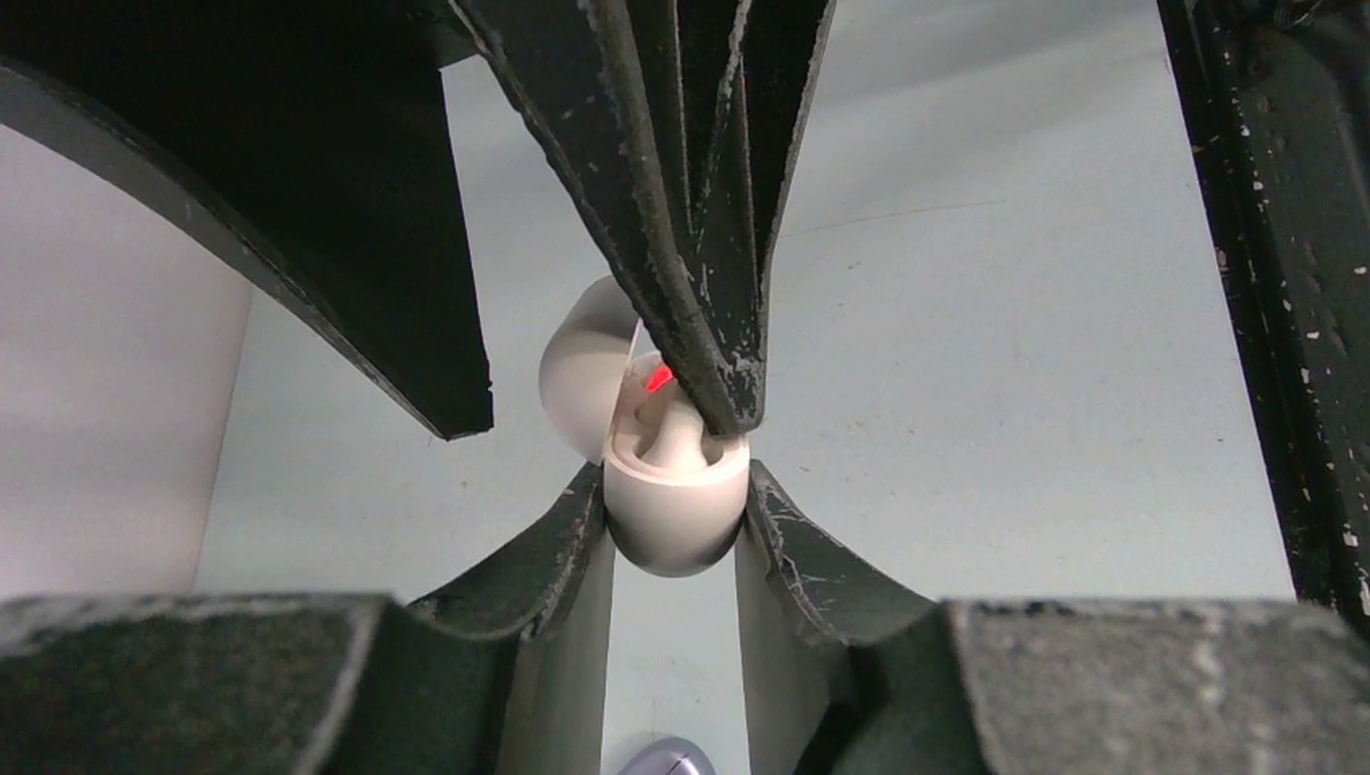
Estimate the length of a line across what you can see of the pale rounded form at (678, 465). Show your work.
Actual size ≈ 2.3 cm
Edge pixels: (605, 465), (748, 465)
Apparent size = 748 - 605 = 143 px
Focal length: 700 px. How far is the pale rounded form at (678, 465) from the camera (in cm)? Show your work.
Depth = focal length · actual size / apparent size = 700 · 2.3 / 143 = 11.3 cm
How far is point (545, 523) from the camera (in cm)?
10.7
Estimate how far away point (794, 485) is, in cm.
39.9
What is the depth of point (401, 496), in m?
0.49
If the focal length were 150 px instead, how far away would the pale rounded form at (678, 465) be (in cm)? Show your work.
Depth = focal length · actual size / apparent size = 150 · 2.3 / 143 = 2.4 cm
